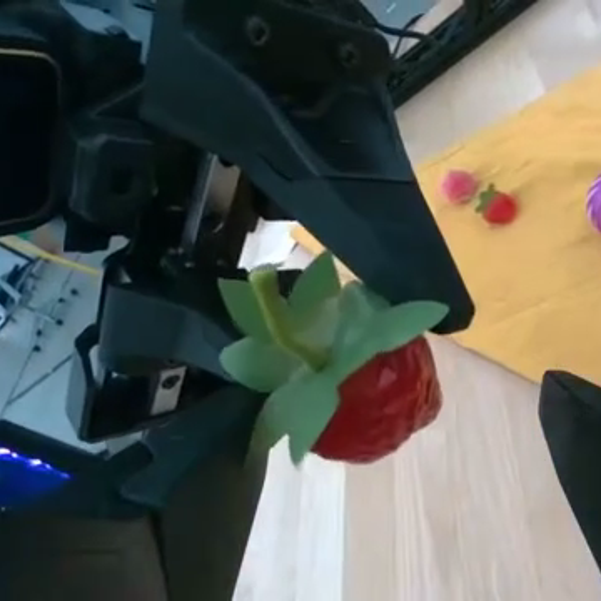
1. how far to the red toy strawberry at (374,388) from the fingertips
Roughly 2.3 cm
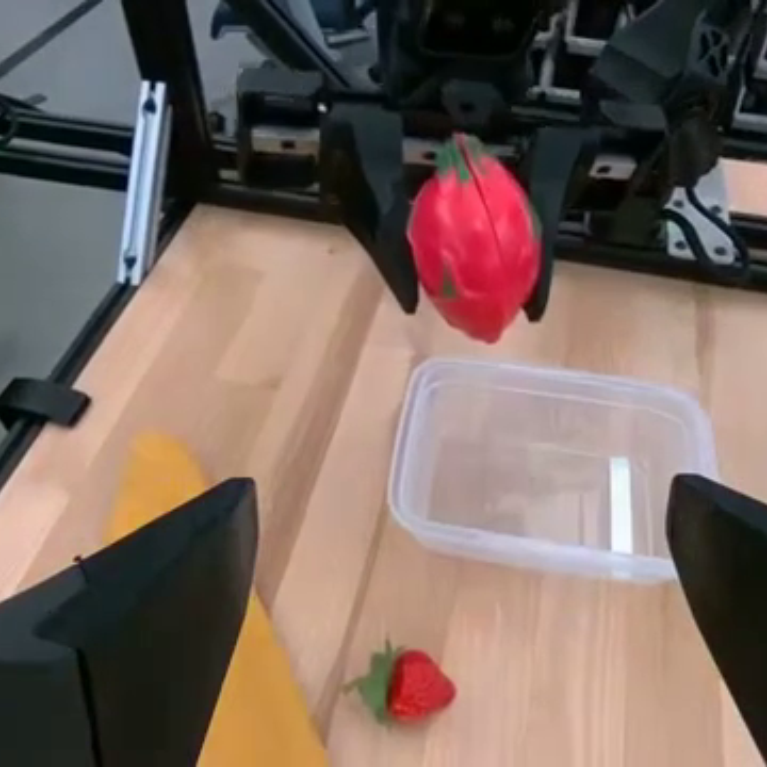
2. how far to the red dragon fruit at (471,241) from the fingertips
Roughly 14.2 cm
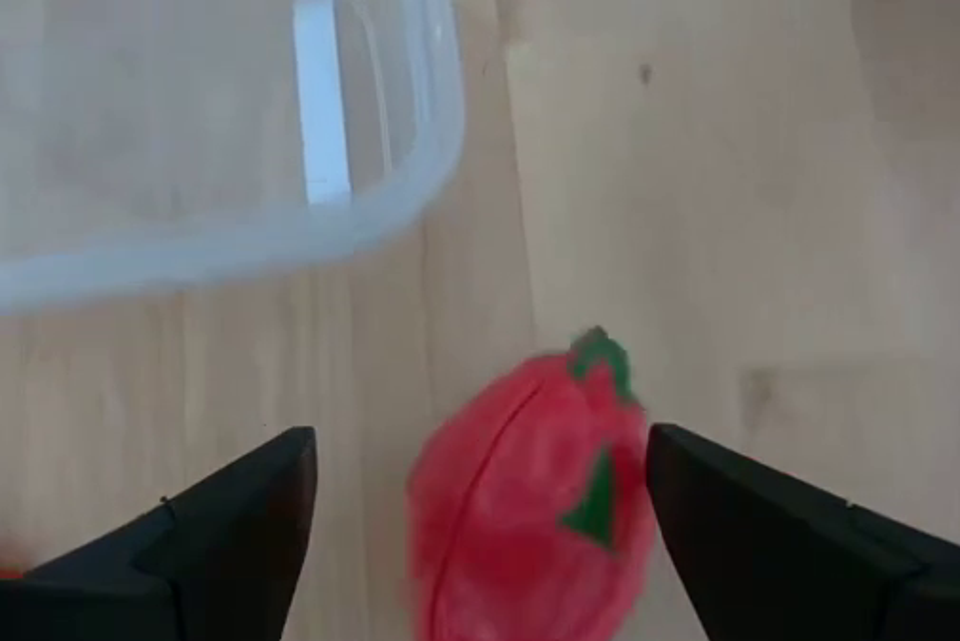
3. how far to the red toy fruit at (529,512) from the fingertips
Roughly 1.8 cm
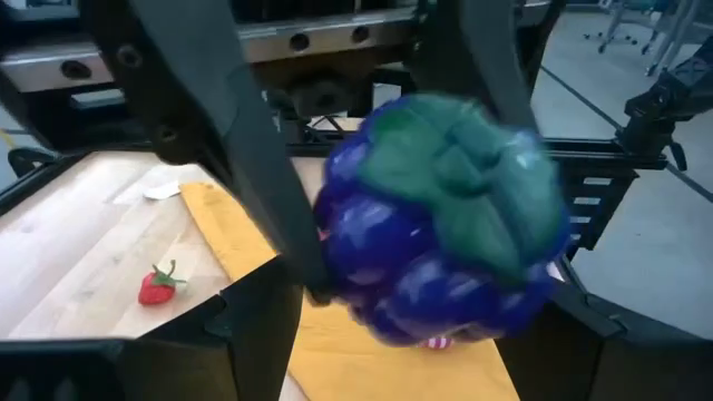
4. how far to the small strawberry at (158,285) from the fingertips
Roughly 34.0 cm
